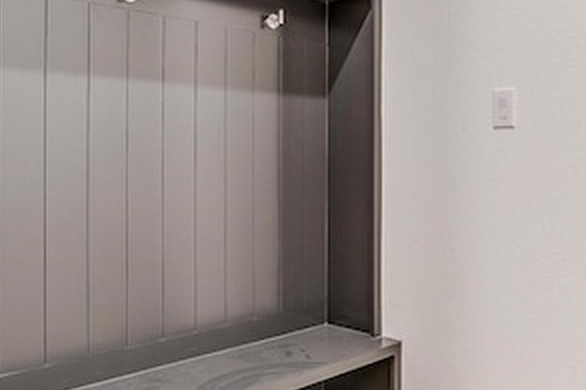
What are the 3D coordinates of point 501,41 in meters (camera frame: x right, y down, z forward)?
(0.64, -0.47, 1.85)

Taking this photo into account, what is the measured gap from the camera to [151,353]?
1.97 metres

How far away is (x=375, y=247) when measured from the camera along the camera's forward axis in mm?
2229

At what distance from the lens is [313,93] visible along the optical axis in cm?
233

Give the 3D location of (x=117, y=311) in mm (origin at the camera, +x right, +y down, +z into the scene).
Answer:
(-483, 324, 1920)

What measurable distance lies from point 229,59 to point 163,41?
23 cm

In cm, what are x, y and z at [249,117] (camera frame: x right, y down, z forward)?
(-14, -26, 217)

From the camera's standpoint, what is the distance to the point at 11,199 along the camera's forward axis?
1.74 meters

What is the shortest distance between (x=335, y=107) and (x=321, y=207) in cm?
38

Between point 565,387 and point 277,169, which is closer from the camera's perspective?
point 565,387

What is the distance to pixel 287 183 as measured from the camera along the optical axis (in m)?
2.28

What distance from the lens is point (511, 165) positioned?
1843 millimetres

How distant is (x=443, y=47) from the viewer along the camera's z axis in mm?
2017

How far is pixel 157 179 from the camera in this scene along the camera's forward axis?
1984mm

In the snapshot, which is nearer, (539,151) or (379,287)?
(539,151)

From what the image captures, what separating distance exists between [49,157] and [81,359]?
1.81 feet

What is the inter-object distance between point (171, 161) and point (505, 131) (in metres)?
1.02

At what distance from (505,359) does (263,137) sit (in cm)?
107

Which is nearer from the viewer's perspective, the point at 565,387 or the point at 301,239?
the point at 565,387

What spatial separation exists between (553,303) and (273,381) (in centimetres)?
82

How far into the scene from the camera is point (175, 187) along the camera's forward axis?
2019 millimetres
